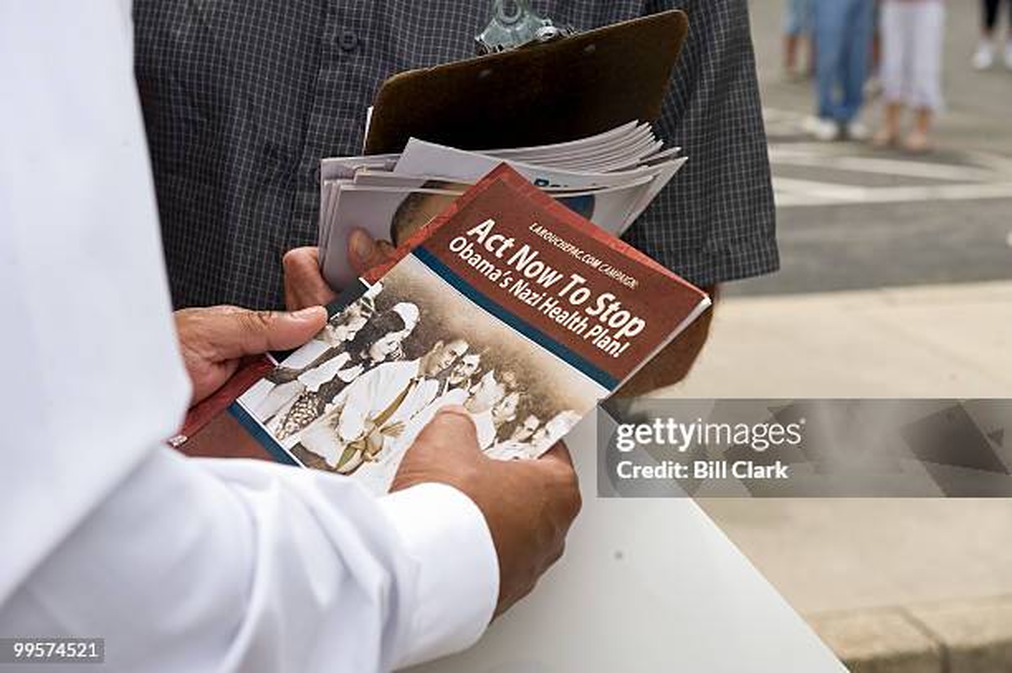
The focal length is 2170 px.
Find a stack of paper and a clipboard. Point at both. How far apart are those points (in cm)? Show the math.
Stack of paper: pixel (448, 172), depth ≈ 131.1 cm
Clipboard: pixel (534, 90), depth ≈ 132.6 cm
Offset across the image ≈ 7.3 cm
Depth offset = 132.6 − 131.1 = 1.5 cm
Distance = √(offset across the image² + depth offset²) = √(7.3² + 1.5²) = 7.5 cm
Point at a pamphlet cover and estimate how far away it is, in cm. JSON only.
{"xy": [472, 339], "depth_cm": 122.9}
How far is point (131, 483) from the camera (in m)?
0.971
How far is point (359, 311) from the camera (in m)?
1.272
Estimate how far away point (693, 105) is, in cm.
159.8
